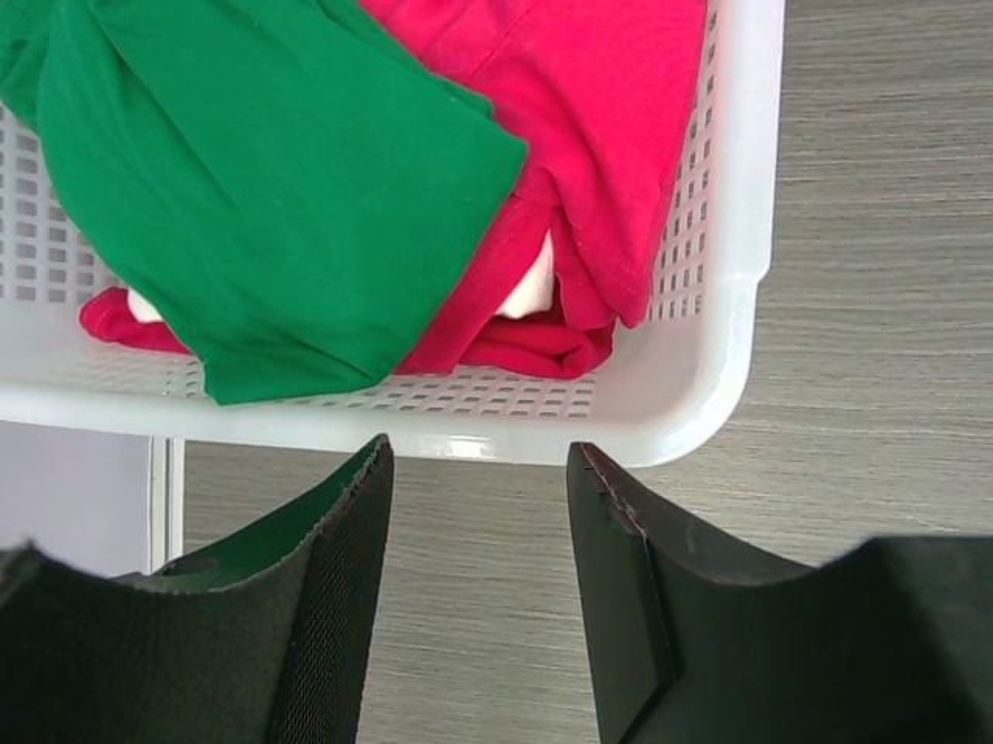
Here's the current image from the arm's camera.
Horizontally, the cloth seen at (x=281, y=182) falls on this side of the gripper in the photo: left
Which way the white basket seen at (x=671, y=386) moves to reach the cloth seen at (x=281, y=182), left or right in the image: left.
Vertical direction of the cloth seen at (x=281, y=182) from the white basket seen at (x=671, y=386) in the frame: up
